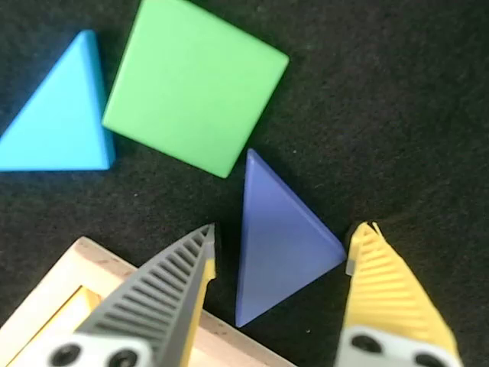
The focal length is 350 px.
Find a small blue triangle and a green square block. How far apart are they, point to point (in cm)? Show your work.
Small blue triangle: at (289, 248), depth: about 12.4 cm
Green square block: at (195, 82), depth: about 9.9 cm
Gap in the image plane: about 6.0 cm
Depth gap = 12.4 - 9.9 = 2.5 cm
Total distance = sqrt(gap in the image plane^2 + depth gap^2) = sqrt(6.0^2 + 2.5^2) = 6.5 cm
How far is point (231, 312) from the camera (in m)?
0.144
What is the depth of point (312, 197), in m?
0.123
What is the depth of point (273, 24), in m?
0.100
